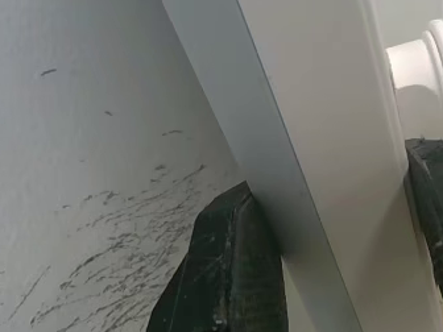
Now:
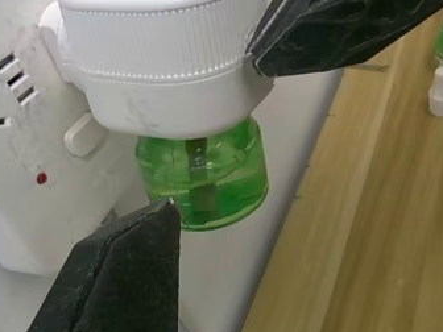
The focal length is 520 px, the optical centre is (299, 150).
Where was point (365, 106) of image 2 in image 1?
out of view
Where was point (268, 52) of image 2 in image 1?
moved
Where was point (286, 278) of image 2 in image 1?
out of view
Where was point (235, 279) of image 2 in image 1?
out of view
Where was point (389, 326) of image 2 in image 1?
out of view
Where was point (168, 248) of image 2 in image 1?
on the gripper
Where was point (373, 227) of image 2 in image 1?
out of view
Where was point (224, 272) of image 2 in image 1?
out of view
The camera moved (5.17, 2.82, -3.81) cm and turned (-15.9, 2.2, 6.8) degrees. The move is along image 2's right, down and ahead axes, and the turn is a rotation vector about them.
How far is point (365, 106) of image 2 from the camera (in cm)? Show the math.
Match in image 1: out of view, so can't triangulate
Estimated depth ≈ 40.9 cm
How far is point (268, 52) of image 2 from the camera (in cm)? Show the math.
Match in image 1: it moved, so can't triangulate
Estimated depth ≈ 12.9 cm
